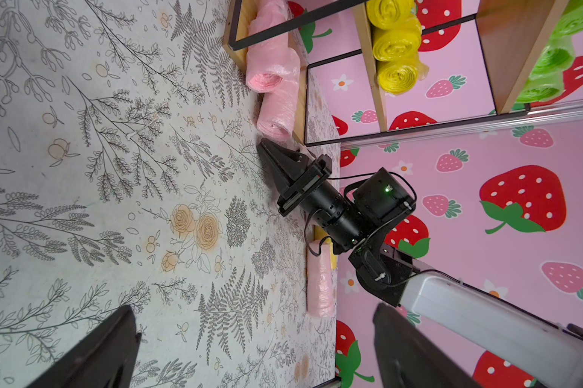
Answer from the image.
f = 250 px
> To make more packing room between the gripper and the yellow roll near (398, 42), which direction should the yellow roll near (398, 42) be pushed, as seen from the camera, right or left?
Right
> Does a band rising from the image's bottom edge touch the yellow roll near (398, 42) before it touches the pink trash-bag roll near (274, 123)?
No
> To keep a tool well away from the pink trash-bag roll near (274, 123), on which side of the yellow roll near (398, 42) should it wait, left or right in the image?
Right
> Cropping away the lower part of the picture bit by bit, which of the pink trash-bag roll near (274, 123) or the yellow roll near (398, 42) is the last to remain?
The yellow roll
